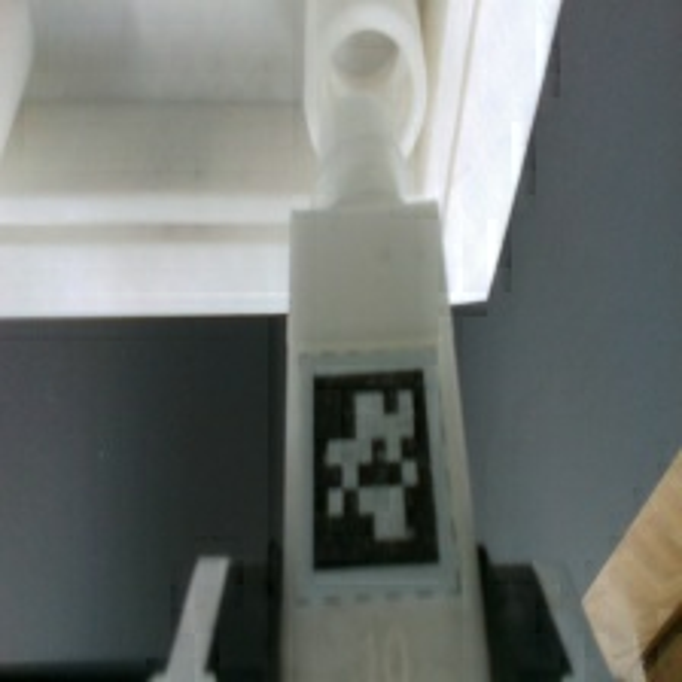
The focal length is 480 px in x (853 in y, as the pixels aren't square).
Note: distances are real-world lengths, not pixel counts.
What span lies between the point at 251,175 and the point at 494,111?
7.3 centimetres

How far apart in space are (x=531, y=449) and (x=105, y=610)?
30.7 centimetres

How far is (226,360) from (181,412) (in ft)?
0.120

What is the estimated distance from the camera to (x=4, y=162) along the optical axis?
0.149 m

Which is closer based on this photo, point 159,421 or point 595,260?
point 595,260

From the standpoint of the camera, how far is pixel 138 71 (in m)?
0.154

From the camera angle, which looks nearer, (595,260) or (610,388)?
(595,260)

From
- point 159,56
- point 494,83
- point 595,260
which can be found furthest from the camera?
point 595,260

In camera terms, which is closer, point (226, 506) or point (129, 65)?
point (129, 65)

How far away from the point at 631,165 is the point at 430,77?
96 millimetres

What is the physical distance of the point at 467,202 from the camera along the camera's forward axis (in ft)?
0.488

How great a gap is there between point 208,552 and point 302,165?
0.706 ft

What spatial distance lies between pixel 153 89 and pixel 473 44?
101 mm

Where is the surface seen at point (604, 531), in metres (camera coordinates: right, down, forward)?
(0.175, 0.075, 0.328)

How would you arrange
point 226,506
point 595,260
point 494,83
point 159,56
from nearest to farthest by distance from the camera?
point 494,83 → point 159,56 → point 595,260 → point 226,506

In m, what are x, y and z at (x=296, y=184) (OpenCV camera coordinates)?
(-0.015, -0.027, 0.150)

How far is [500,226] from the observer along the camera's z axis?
155mm

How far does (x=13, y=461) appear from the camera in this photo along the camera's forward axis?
0.259m

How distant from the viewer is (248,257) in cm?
15.6

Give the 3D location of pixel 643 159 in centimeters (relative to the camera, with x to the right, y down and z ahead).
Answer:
(11.1, -3.7, 18.0)

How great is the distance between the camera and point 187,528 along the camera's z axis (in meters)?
0.302

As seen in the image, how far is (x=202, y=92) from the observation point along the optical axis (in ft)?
0.523

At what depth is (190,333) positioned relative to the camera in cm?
21.6
